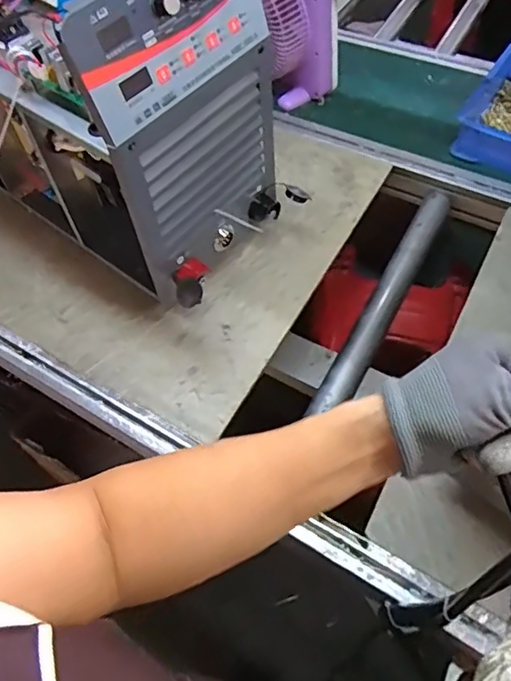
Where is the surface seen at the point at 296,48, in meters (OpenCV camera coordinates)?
(0.080, -0.568, 1.008)

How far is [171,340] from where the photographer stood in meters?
0.837

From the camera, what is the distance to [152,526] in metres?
0.363

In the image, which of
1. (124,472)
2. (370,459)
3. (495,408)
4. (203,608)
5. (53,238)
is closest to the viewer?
(495,408)

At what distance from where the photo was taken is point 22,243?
3.072 ft

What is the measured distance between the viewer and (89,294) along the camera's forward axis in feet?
2.888

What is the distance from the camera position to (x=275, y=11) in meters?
0.954

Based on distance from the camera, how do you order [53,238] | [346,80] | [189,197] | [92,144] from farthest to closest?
[346,80] > [53,238] > [189,197] > [92,144]

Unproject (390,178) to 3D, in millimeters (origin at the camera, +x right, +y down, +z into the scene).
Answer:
(249, -304, 995)

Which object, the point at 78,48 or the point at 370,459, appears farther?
the point at 78,48

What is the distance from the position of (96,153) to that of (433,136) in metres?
0.737

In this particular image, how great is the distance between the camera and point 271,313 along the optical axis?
2.751 feet

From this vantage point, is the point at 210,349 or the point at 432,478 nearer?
the point at 432,478

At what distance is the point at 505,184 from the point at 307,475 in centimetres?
80.7

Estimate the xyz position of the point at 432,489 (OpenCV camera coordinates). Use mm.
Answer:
(215, 174, 707)

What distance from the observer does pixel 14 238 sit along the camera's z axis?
3.096 ft

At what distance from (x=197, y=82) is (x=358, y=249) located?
0.782 meters

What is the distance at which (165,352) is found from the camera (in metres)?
0.823

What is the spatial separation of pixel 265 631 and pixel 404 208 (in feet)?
3.225

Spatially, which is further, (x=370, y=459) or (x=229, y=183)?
(x=229, y=183)

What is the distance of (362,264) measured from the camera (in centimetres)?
133.0

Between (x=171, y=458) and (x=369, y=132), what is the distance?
914mm

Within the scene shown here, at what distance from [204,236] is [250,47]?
0.260 m
